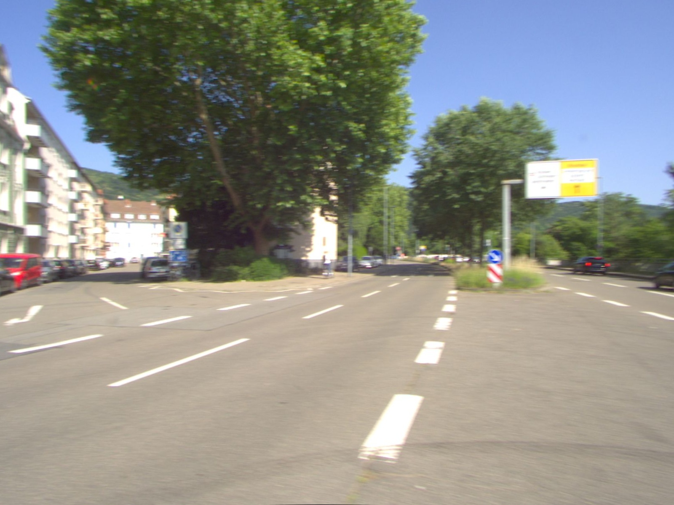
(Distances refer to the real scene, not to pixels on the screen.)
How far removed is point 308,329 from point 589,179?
82.5 feet

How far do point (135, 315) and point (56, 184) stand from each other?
144 feet

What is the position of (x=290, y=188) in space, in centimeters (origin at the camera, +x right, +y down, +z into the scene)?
(-244, -325, 2174)

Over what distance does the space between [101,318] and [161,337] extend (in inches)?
139

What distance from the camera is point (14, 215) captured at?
31074 mm

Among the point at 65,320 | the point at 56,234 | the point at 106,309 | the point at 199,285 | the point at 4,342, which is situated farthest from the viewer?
the point at 56,234

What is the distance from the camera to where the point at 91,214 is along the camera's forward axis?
243 ft

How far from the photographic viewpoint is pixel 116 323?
9.61 meters

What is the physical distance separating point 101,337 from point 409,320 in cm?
663

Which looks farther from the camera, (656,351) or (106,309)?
(106,309)

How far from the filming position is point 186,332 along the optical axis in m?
8.34

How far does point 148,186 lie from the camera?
30013 millimetres

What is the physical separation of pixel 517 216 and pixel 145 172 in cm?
3133

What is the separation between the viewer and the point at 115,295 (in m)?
16.3

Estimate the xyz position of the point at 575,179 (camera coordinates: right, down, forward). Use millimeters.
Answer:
(15005, -4459, 26850)

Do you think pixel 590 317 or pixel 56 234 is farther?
pixel 56 234

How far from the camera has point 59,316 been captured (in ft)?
35.2

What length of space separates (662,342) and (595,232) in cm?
5459

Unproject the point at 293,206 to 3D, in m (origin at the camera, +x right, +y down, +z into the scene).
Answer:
(-2.56, -2.57, 24.17)

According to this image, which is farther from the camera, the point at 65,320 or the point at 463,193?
the point at 463,193

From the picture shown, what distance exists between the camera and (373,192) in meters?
31.9

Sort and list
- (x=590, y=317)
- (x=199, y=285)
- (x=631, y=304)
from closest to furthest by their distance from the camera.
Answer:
(x=590, y=317) → (x=631, y=304) → (x=199, y=285)

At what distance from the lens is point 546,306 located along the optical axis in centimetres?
1295
